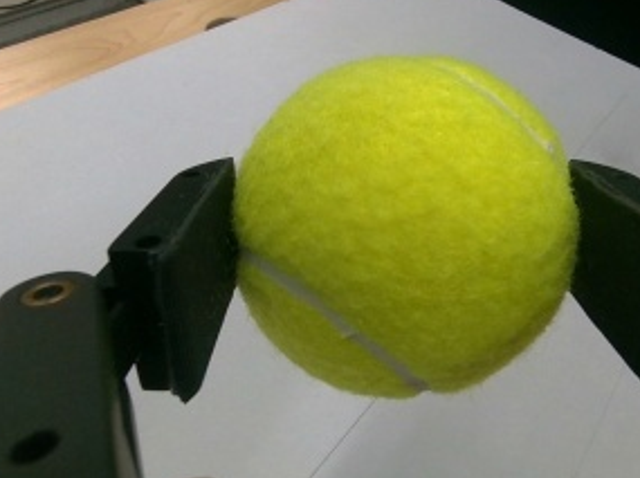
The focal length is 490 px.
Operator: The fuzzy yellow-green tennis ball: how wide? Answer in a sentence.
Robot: From the image, the width of the fuzzy yellow-green tennis ball is estimated at 64 mm.
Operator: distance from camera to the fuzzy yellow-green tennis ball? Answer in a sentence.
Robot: The range from the camera to the fuzzy yellow-green tennis ball is 78 mm.
